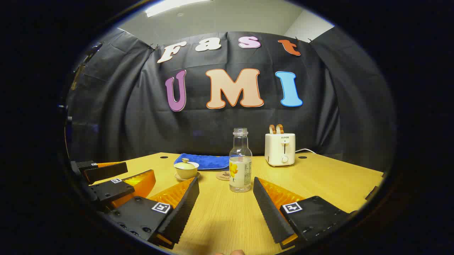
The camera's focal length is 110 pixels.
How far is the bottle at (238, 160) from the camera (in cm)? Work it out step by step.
True size ≈ 5.8 cm
Edge pixels: (229, 160), (251, 160)
Size in pixels = 251 − 229 = 22 px
Distance from the camera = focal length × true size ÷ size in pixels = 110 × 5.8 ÷ 22 = 29.0 cm
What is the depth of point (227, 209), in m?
0.198
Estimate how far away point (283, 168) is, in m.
0.441
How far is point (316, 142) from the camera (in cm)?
62.7
